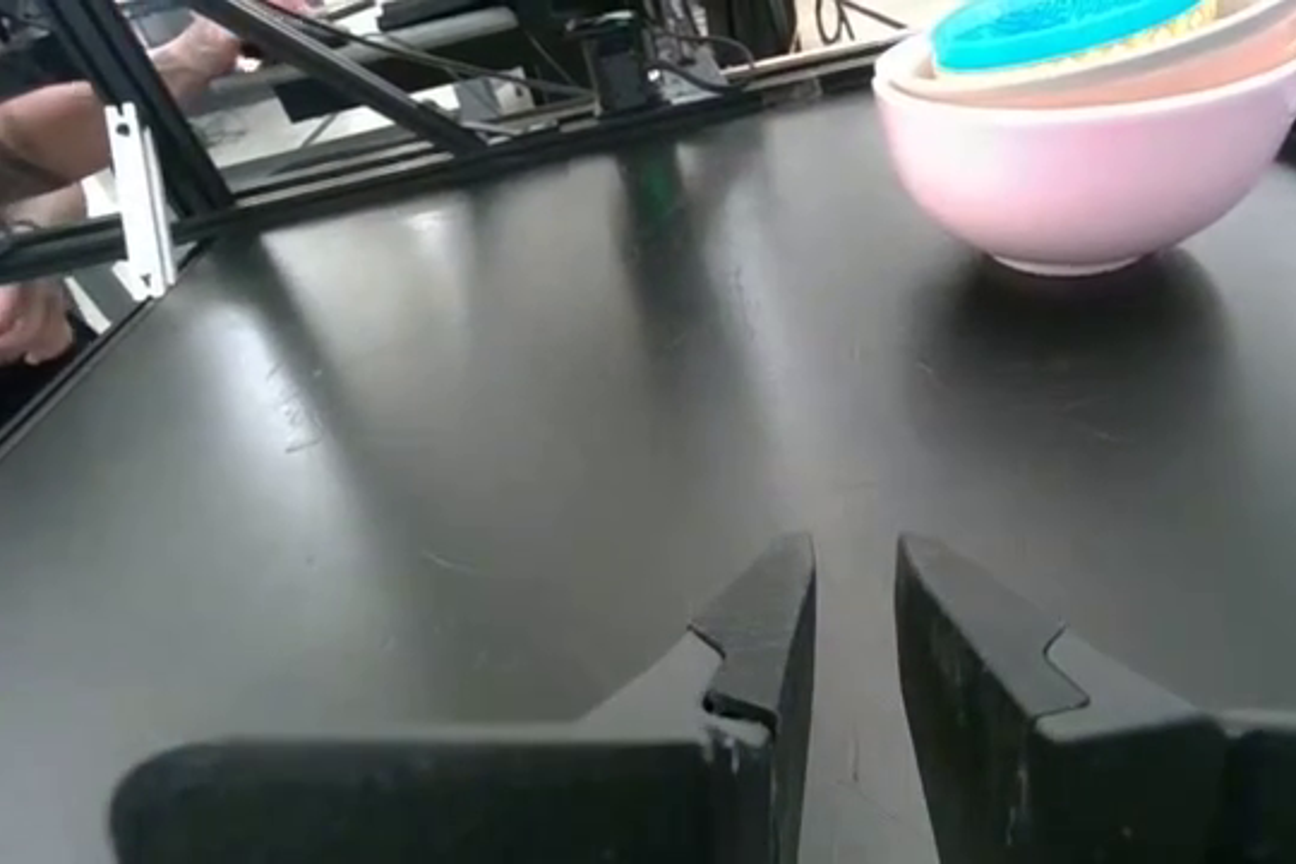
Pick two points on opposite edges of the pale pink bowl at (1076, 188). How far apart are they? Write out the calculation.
True size: about 14.8 cm
Opposite edges: (903, 181), (1276, 155)
Size in the image = sqrt((1276 - 903)^2 + (181 - 155)^2) = 374 px
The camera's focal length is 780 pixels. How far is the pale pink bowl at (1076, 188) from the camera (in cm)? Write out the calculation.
Depth = focal length * true size / size in the image = 780 * 14.8 / 374 = 30.9 cm
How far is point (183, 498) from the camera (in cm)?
35.9
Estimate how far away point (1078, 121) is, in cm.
28.2
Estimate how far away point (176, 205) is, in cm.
64.9
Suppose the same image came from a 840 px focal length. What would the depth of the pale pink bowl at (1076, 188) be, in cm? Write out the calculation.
Depth = focal length * true size / size in the image = 840 * 14.8 / 374 = 33.2 cm
